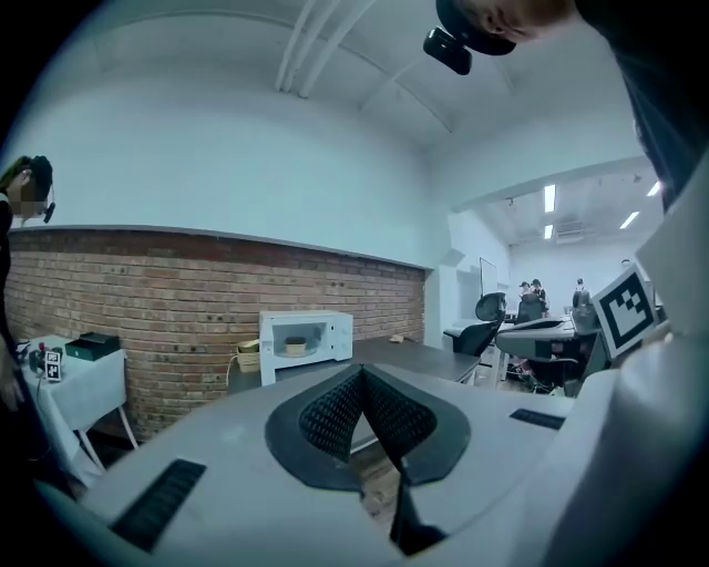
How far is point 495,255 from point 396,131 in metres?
3.750

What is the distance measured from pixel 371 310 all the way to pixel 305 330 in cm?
59.2

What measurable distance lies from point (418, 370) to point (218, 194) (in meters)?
1.346

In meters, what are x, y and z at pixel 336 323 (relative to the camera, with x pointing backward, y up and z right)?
(-0.841, -0.214, -0.102)

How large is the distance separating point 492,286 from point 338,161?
120.36 inches

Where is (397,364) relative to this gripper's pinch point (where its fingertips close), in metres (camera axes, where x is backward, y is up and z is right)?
(-0.679, -0.368, 0.201)

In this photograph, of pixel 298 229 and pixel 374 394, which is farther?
pixel 298 229

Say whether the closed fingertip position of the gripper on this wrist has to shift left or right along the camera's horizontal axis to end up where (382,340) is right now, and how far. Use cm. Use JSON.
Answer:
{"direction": "right", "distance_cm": 20.1}

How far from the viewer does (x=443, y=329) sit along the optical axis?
161.3 centimetres

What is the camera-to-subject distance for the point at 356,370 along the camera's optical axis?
99 millimetres

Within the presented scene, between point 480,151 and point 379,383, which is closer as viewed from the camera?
point 379,383

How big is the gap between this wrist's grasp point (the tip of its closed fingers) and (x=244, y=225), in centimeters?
94.1

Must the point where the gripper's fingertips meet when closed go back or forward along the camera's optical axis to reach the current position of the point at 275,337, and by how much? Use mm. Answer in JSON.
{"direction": "forward", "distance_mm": 750}

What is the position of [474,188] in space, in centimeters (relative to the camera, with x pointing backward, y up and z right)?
(-138.1, 97.0, 122.3)

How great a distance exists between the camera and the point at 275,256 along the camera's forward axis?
3.153 feet

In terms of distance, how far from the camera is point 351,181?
1.151m

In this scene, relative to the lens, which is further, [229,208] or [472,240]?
[472,240]

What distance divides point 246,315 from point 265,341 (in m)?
0.650

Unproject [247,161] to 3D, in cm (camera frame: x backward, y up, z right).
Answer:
(-74.4, 70.8, -63.1)

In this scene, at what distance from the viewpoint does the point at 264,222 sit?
2.658 ft

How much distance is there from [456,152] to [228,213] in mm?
2311

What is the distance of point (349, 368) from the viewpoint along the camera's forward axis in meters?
0.101

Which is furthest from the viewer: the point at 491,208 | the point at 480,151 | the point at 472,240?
the point at 491,208

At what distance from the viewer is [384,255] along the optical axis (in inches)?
50.83

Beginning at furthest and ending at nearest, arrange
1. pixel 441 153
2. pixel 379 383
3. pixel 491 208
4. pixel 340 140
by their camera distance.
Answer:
pixel 491 208
pixel 441 153
pixel 340 140
pixel 379 383

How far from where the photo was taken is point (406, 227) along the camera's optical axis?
146.3cm

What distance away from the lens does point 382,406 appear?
8.2 cm
